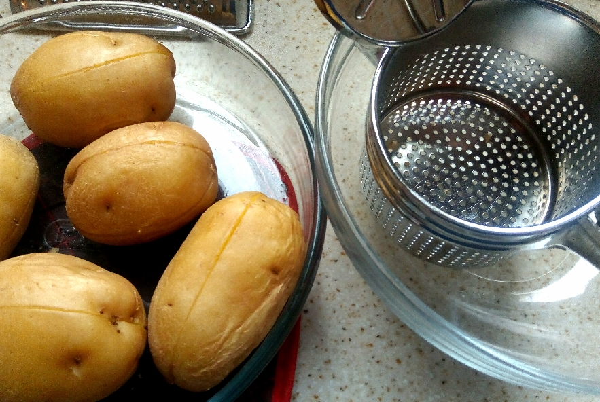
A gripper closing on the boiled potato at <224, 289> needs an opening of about 5.2 cm.
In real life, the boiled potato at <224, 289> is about 9.2 cm long.
